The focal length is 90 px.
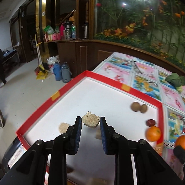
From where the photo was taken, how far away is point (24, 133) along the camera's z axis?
12.0cm

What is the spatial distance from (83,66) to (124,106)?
1.34 metres

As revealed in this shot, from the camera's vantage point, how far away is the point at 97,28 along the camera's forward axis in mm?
1068

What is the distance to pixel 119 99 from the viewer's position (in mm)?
220

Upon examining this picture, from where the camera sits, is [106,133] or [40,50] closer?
[106,133]

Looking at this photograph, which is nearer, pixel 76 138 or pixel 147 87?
pixel 76 138

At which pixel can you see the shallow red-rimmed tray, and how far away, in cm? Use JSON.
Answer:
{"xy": [69, 84], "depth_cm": 21.6}

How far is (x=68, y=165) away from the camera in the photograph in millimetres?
101

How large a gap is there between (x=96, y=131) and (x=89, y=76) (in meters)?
0.17

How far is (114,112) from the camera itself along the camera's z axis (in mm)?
189

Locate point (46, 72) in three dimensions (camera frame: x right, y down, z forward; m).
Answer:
(-0.990, -0.438, 1.695)

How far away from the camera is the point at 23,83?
59.01 inches

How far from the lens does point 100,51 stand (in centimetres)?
120.9

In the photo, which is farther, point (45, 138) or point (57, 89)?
point (57, 89)

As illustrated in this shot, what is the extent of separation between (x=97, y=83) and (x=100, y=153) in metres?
0.19

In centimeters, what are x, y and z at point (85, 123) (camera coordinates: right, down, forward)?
(-1.0, 4.3, 11.6)

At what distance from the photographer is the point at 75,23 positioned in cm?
108.1

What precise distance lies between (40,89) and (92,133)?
1.54 meters
